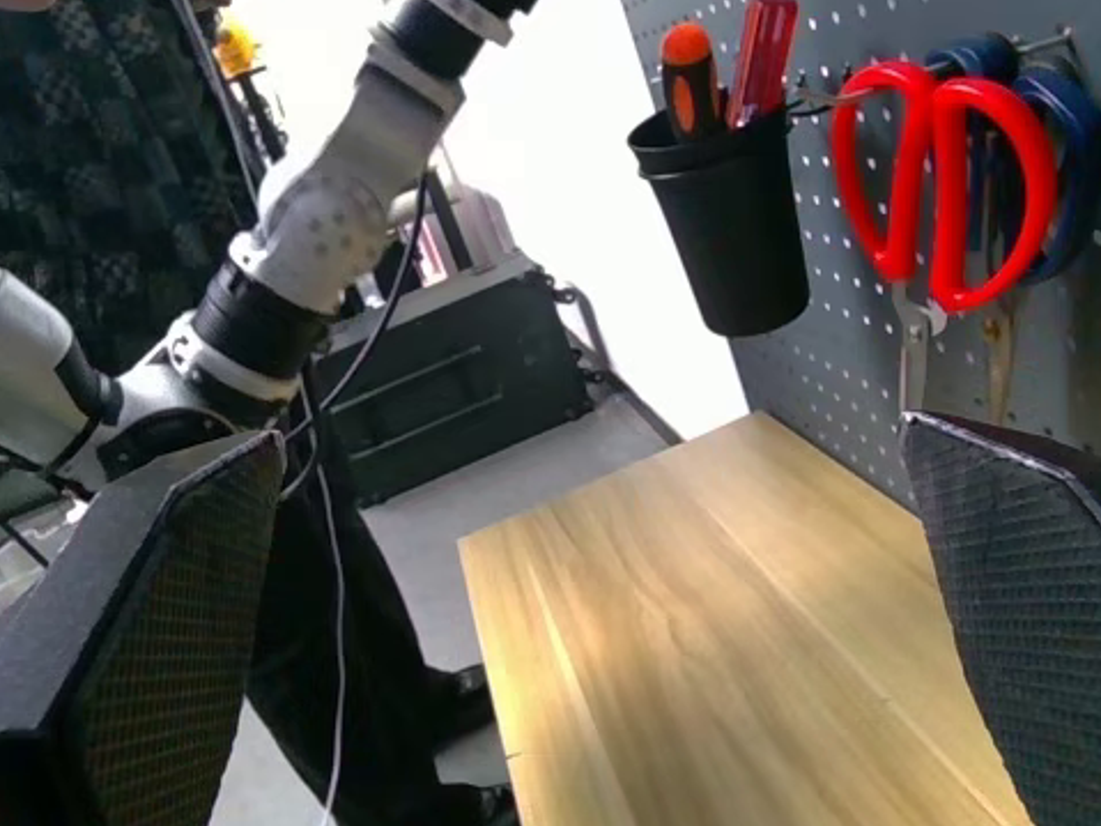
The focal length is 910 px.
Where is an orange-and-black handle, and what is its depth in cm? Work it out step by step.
Location: (690, 74)
Edges: (684, 23), (700, 139)
Size in the image = √((700 − 684)² + (139 − 23)²) = 117 px
Real size ≈ 5.5 cm
Depth = focal length × real size / size in the image = 910 × 5.5 / 117 = 42.8 cm
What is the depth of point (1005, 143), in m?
0.322
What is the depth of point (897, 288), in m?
0.472
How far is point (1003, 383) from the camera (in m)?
0.425
